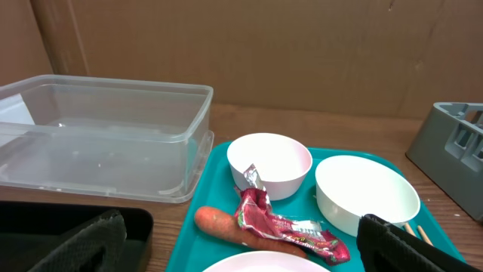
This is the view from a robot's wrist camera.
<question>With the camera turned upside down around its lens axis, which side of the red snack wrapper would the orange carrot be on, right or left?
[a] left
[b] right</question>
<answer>b</answer>
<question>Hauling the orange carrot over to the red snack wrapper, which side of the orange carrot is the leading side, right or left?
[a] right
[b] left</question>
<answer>a</answer>
